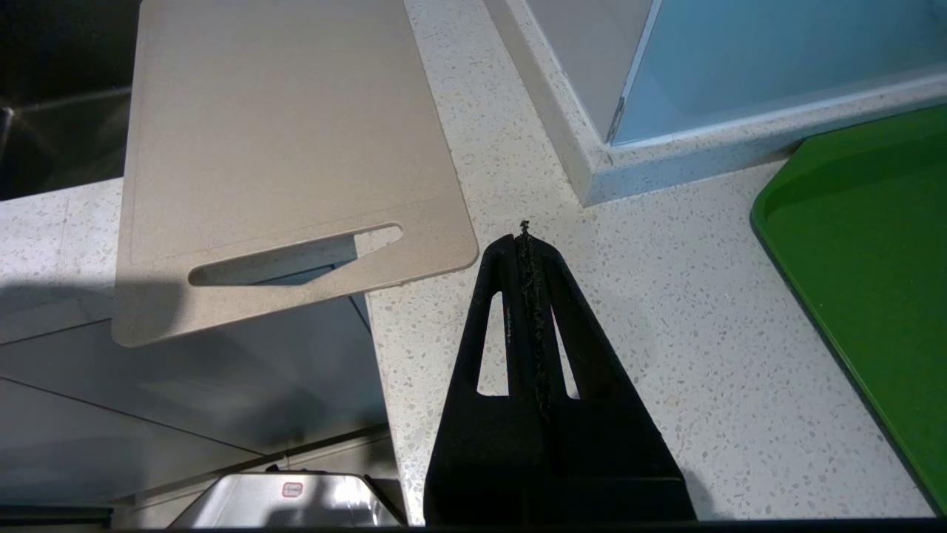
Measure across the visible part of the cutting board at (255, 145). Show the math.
Real size: about 24.9 cm
Endpoints: (125, 176), (433, 104)
Size in pixels = sqrt((433 - 125)^2 + (176 - 104)^2) = 316 px
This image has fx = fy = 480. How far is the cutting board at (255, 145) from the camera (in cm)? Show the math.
Distance from the camera = focal length * real size / size in pixels = 480 * 24.9 / 316 = 37.8 cm
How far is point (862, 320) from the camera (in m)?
0.304
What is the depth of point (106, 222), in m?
0.360
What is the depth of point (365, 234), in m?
0.344
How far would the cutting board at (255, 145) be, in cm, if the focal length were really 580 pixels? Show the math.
Distance from the camera = focal length * real size / size in pixels = 580 * 24.9 / 316 = 45.7 cm
